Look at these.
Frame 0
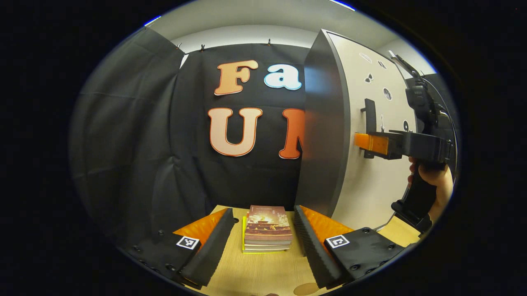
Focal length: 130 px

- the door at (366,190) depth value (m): 0.252
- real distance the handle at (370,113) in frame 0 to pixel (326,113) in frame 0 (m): 0.158
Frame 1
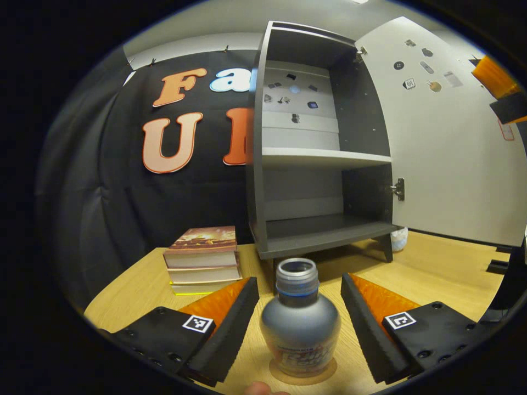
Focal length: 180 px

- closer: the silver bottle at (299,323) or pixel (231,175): silver bottle at (299,323)
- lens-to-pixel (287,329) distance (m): 0.090
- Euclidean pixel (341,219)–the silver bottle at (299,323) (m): 0.480
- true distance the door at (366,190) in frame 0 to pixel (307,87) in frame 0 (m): 0.530
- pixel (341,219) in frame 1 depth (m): 0.515
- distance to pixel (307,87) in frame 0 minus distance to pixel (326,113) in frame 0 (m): 0.194
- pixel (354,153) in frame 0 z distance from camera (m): 0.245
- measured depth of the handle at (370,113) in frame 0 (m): 0.192
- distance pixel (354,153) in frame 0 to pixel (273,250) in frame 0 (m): 0.477
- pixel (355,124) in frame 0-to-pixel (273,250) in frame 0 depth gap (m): 0.133
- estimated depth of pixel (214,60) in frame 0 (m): 0.689
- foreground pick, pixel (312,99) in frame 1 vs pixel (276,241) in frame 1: pixel (276,241) in frame 1
